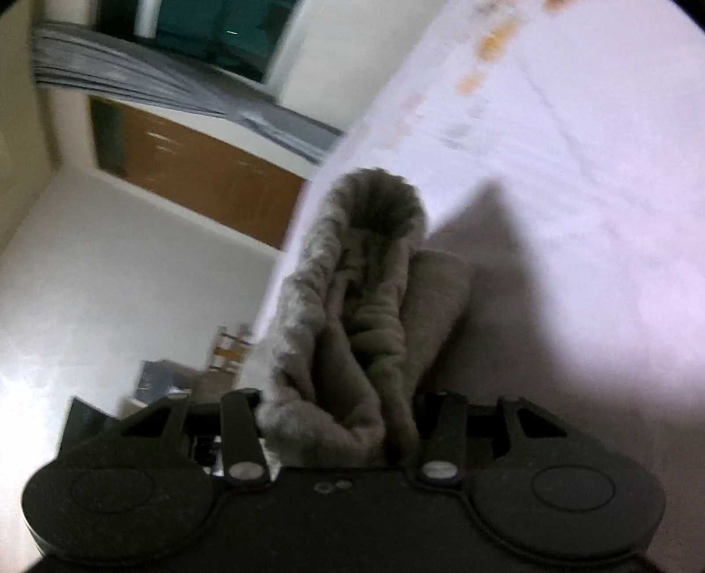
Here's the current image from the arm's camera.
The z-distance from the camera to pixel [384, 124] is 50.8 cm.
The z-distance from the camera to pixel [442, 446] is 6.6 cm.
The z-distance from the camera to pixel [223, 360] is 212.9 cm.
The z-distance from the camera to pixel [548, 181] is 12.8 cm.
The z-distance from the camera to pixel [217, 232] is 248.4 cm.
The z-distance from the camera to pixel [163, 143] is 177.5 cm.
